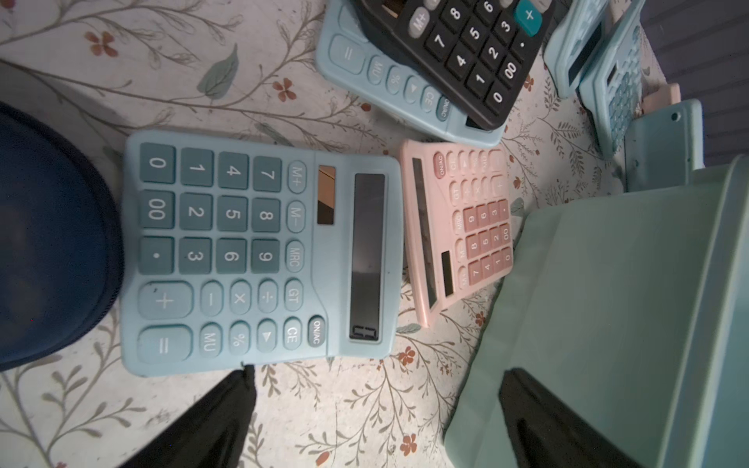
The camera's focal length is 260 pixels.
- gripper-frame up/down to the blue calculator at (x=251, y=251): Up 1.4 cm
- remaining gripper advance to the pink calculator at (x=457, y=227): 12.4 cm
- the blue calculator at (x=251, y=251) along-axis offset from the gripper tips: 6.4 cm
- lateral correction for the blue calculator at (x=251, y=251): Left
